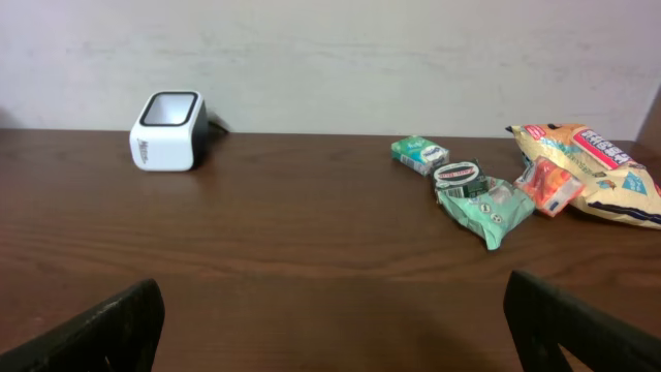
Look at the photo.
Input: Which sits further from the lens, the point at (44, 193) or the point at (649, 210)?
Output: point at (44, 193)
Input: I'd like to know how much farther the point at (17, 203) is than the point at (24, 281) from where the camera is. Give it in centimetres. Round it. Just the number.
Output: 11
Input: I need the actual distance from the point at (523, 249) to the point at (69, 261), not the on-screen one. Give it in centimetres. Round it. Just the number.
Output: 48
Input: Which lies at a shorter distance from the camera: the point at (139, 141) or the point at (523, 249)?
Output: point at (523, 249)
Input: the depth at the point at (69, 261) in centimetres? Round it. Just the number.
Output: 34
